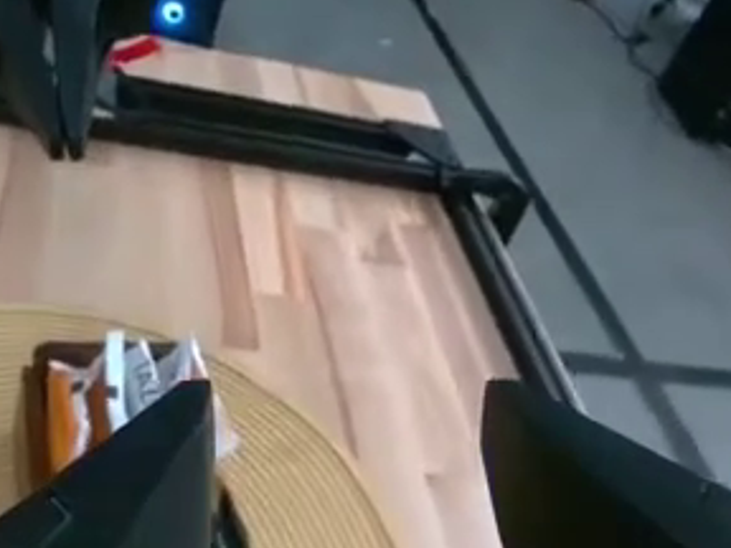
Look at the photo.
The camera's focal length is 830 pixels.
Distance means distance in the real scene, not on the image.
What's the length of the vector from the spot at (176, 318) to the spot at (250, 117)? approx. 23.9 centimetres
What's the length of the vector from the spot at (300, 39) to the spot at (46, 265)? approx. 247.5 centimetres
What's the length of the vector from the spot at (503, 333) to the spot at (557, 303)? approx. 165.5 centimetres
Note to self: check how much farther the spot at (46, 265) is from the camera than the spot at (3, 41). approx. 27.9 centimetres
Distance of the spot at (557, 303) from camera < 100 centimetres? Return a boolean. false
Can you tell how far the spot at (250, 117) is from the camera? approx. 68.0 centimetres
